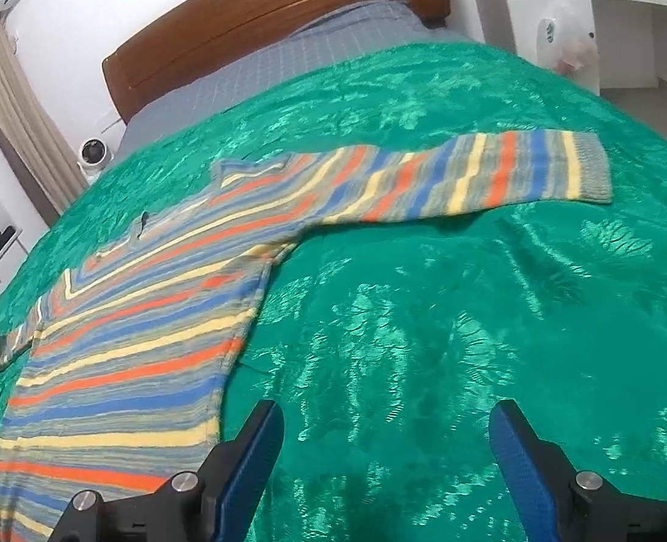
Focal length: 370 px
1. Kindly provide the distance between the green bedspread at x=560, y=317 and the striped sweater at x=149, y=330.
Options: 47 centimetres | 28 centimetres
28 centimetres
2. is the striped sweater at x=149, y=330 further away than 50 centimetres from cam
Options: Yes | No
No
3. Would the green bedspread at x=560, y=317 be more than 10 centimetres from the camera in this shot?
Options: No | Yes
Yes
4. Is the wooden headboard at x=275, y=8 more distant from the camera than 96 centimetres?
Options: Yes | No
Yes
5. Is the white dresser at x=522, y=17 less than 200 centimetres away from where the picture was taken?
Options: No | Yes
Yes
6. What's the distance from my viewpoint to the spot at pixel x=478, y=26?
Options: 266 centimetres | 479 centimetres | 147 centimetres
147 centimetres
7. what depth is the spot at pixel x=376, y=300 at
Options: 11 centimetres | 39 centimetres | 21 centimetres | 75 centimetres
21 centimetres
